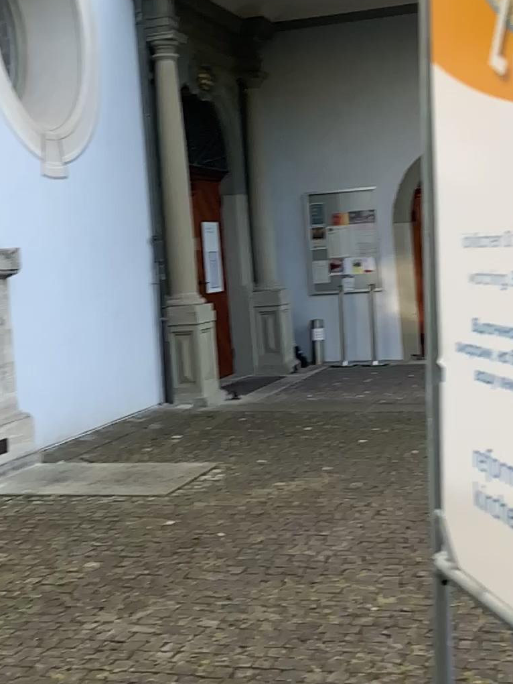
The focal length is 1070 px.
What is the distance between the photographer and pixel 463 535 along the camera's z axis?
42.4 inches

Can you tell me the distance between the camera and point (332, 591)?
447cm

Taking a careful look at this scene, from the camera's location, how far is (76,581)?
493 cm

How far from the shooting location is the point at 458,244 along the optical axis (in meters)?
1.04

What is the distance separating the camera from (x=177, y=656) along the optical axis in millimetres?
3841

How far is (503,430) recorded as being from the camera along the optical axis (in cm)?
99

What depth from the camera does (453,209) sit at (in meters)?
1.04

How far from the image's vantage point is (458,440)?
108 cm
